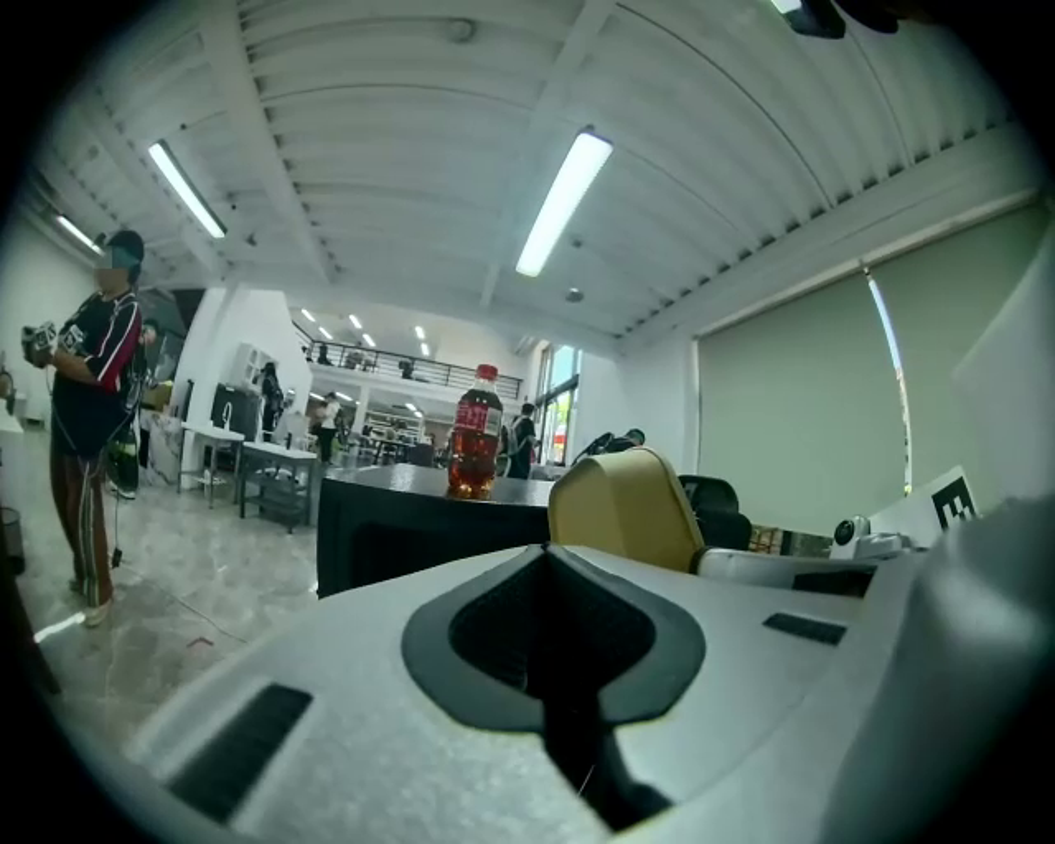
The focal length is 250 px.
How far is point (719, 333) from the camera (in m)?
2.086
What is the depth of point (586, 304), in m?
2.688
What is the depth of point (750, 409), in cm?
176.9
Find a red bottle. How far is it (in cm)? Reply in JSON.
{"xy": [478, 421], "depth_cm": 29.0}
